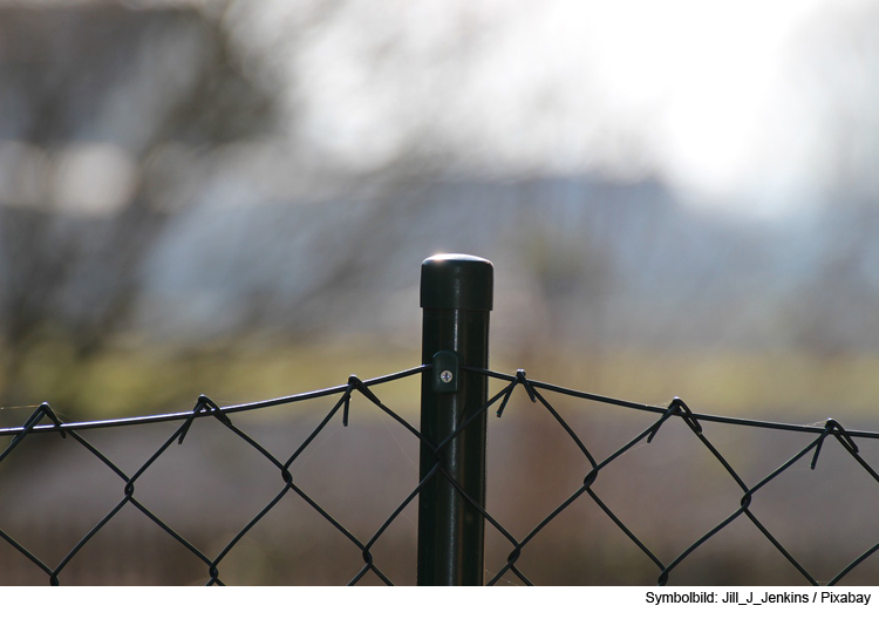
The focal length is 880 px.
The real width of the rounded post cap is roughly 39 millimeters.
